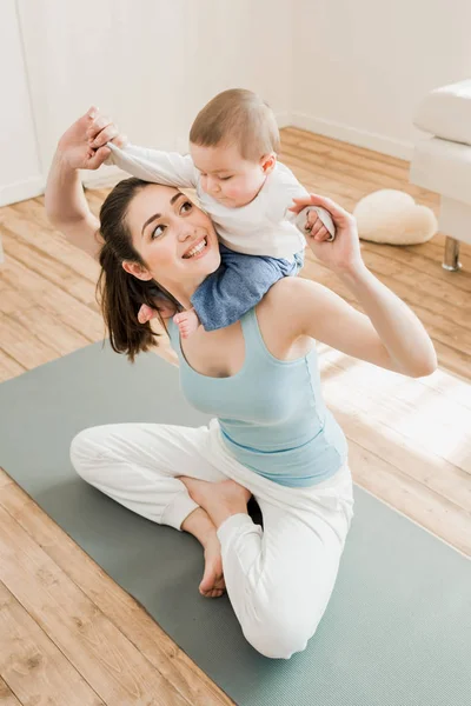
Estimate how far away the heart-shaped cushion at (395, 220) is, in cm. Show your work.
Edge pixels: (354, 217), (436, 217)
Real size ≈ 30.3 cm
Apparent size = 436 - 354 = 82 px
Focal length ≈ 820 px
Depth = focal length · real size / apparent size = 820 · 30.3 / 82 = 303.0 cm
